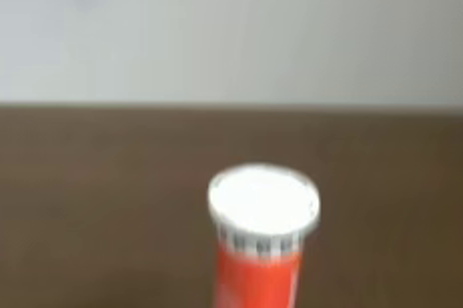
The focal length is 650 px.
the white cap at pixel x=265, y=205 depth from viewpoint (millimeters) = 194
width (the white cap at pixel x=265, y=205) (millimeters) = 32
